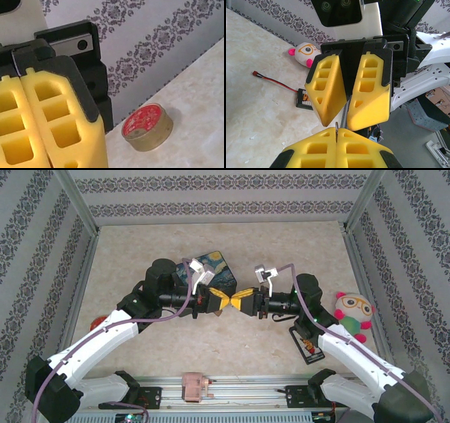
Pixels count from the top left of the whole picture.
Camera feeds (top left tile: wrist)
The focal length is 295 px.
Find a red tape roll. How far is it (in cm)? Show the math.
Pixel: (148, 127)
Endpoints: (130, 143), (165, 112)
Size in the image = √((165 - 130)² + (143 - 112)²) = 47 px
Real size ≈ 9.3 cm
Distance from the camera = focal length · real size / size in the image = 295 · 9.3 / 47 = 58.4 cm
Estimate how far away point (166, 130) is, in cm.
56.6
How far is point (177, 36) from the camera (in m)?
0.74
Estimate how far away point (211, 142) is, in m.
0.48
